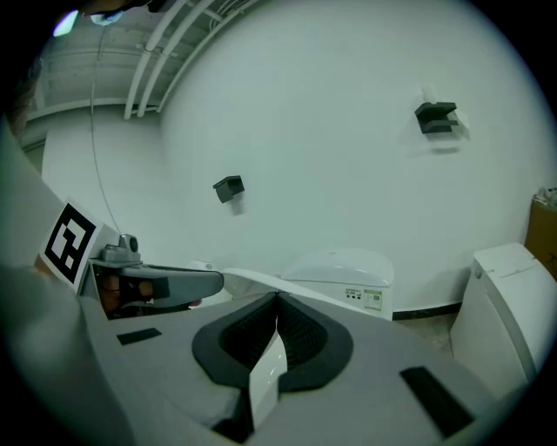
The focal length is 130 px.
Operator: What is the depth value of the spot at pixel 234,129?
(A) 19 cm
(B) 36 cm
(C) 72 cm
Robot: C
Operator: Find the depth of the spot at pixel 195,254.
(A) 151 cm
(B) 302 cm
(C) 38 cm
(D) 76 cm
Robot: A
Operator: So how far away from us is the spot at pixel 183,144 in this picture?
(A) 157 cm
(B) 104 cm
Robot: B
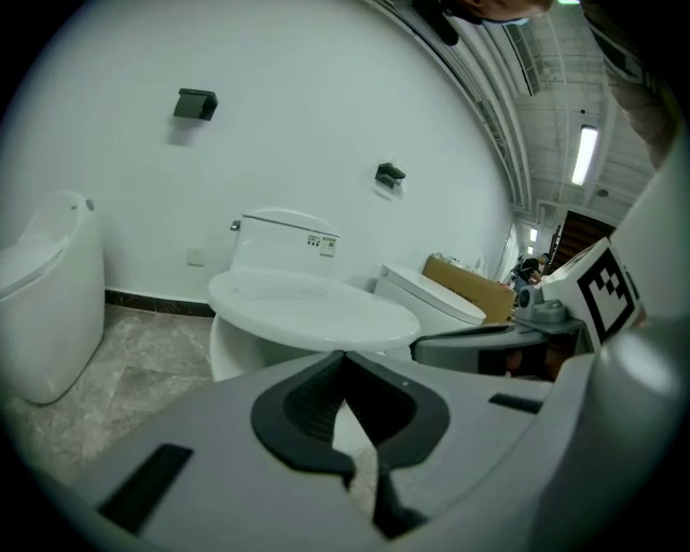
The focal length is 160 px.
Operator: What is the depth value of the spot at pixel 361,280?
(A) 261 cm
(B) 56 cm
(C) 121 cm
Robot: C
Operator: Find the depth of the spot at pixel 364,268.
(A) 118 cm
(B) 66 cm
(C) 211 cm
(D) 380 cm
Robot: A
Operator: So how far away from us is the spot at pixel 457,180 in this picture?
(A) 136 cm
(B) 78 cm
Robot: A
